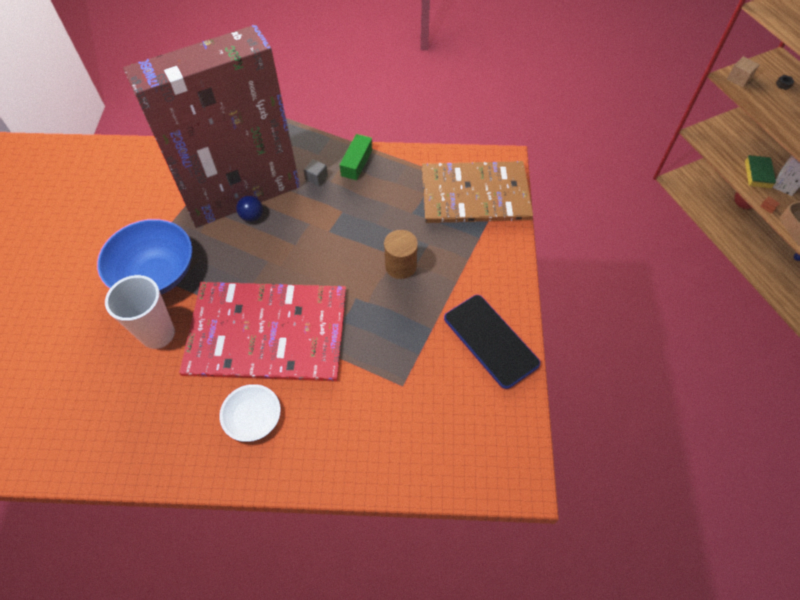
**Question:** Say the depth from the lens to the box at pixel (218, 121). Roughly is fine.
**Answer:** The camera sees the box at pixel (218, 121) at a depth of 0.92 m.

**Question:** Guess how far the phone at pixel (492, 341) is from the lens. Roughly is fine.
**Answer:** Along the camera's viewing axis, the phone at pixel (492, 341) is 0.94 m out.

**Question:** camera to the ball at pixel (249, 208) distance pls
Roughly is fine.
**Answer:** The range from the camera to the ball at pixel (249, 208) is 1.03 m.

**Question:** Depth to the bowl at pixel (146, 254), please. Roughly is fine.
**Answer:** The z-distance from the camera to the bowl at pixel (146, 254) is 1.03 m.

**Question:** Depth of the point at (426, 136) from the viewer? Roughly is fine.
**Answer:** The distance from the camera to the point at (426, 136) is 2.40 m.

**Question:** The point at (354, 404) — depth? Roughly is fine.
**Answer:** Relative to the camera, the point at (354, 404) sits at a depth of 0.90 m.

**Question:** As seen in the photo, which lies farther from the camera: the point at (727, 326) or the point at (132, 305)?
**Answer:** Checking the point at (727, 326) against the point at (132, 305), the farther from the camera turns out to be the point at (727, 326).

